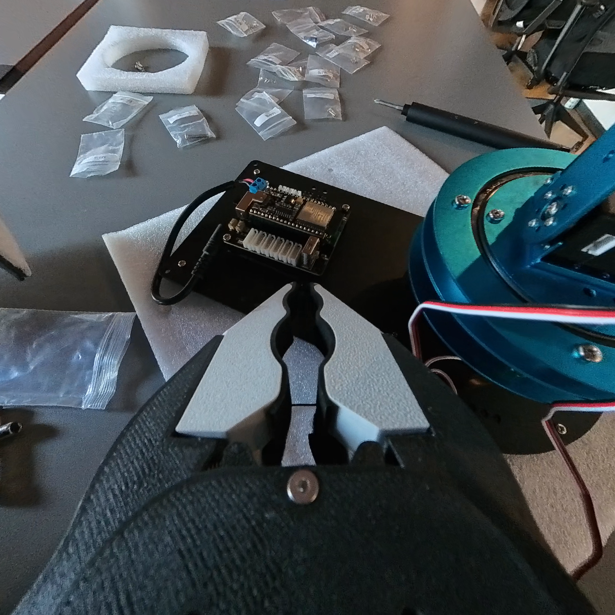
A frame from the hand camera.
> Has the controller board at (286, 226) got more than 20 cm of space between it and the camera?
No
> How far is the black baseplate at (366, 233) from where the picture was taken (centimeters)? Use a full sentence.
Seen from the camera, the black baseplate at (366, 233) lies at a depth of 19 cm.
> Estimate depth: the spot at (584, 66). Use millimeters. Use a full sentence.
From the lens, the spot at (584, 66) is about 1545 mm away.
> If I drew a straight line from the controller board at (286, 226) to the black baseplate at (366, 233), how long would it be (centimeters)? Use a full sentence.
The real-world distance between the controller board at (286, 226) and the black baseplate at (366, 233) is approximately 7 cm.
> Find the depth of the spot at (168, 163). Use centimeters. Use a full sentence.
In camera coordinates, the spot at (168, 163) has a depth of 24 cm.
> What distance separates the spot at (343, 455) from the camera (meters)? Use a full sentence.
The camera is separated from the spot at (343, 455) by 0.14 m.
